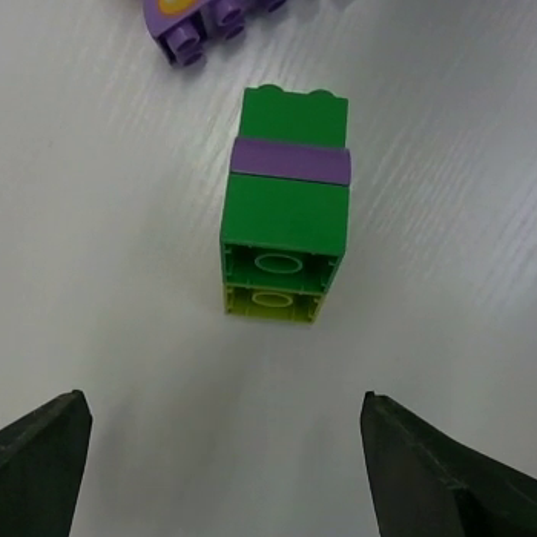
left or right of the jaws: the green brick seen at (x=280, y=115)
That's right.
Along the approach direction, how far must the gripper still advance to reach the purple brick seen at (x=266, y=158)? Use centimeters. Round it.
Roughly 5 cm.
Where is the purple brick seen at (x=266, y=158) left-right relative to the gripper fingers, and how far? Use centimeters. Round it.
Something like 1 cm to the right.
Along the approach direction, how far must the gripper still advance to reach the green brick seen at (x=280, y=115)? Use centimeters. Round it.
Roughly 8 cm.
